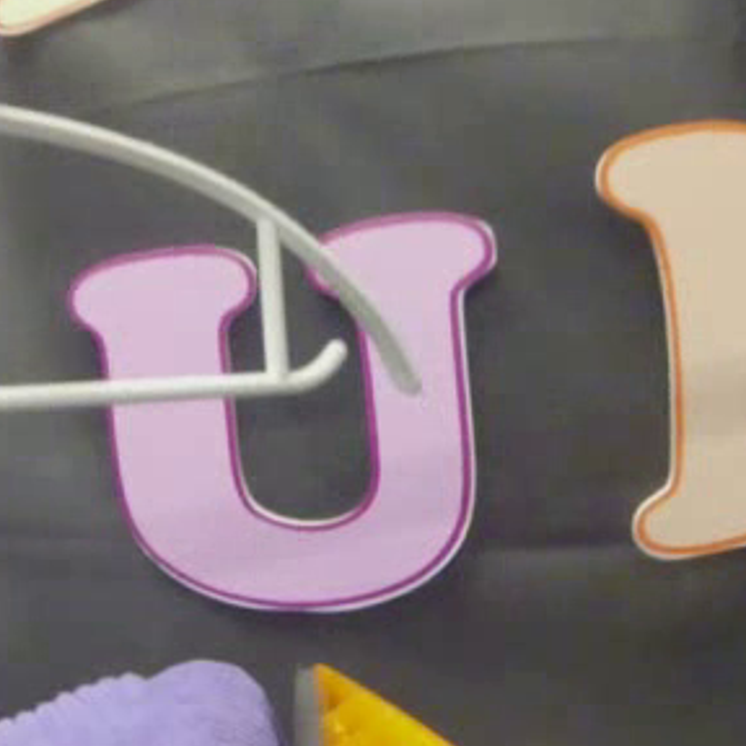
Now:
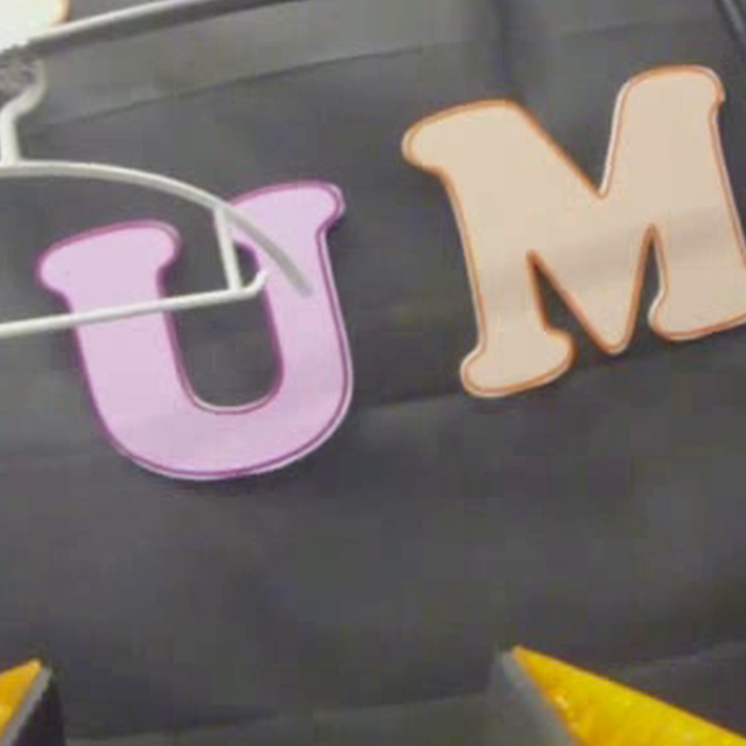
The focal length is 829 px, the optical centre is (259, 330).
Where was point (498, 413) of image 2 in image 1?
[671, 576]
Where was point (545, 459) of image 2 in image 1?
[724, 645]
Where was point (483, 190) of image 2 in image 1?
[703, 252]
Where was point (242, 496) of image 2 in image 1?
[288, 650]
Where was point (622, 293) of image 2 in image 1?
out of view
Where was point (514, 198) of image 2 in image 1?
out of view
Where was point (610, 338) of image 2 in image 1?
out of view
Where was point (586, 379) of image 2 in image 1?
out of view
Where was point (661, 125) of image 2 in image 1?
out of view
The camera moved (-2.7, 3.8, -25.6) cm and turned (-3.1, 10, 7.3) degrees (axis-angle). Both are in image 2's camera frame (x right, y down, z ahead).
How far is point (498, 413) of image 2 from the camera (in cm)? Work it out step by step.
Match in image 1: (671, 576)
Lens distortion: too large to triangulate
Depth: about 78.0 cm
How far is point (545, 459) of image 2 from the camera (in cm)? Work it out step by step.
Match in image 1: (724, 645)
Lens distortion: too large to triangulate
Depth: about 77.1 cm
